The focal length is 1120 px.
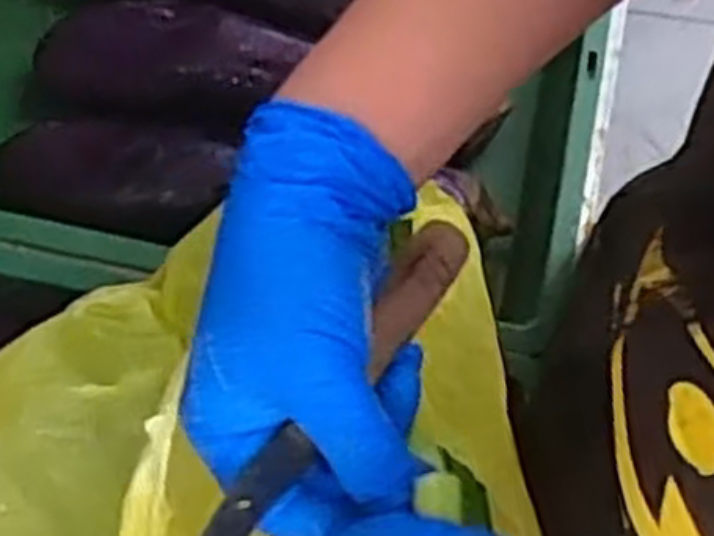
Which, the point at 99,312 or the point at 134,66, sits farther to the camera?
the point at 134,66

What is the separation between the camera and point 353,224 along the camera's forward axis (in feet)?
1.168

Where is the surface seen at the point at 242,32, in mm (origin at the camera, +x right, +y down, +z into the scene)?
(-67, -138, 657)

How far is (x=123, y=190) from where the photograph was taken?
619 mm

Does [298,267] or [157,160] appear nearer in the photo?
[298,267]

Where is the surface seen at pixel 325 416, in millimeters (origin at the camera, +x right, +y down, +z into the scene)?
(-10, 46, 345)

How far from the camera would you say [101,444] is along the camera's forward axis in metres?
0.489

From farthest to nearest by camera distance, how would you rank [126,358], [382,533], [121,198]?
1. [121,198]
2. [126,358]
3. [382,533]

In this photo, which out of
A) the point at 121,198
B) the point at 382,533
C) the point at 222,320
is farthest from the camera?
the point at 121,198

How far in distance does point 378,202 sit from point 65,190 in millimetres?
305

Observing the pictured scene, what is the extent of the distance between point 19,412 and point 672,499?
0.313 m

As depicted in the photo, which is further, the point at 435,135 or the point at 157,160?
the point at 157,160

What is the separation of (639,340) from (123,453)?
281 mm

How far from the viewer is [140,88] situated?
643 millimetres

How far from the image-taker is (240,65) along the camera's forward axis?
64.7cm

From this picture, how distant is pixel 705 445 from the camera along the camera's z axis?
0.257m

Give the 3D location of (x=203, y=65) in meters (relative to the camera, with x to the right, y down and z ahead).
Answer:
(-0.088, -0.117, 0.647)

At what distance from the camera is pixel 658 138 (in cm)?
62.4

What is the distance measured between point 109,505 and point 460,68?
0.247 metres

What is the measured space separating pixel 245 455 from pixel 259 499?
0.048 ft

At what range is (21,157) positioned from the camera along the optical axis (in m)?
0.621

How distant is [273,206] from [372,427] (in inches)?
2.92

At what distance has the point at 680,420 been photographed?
265 mm
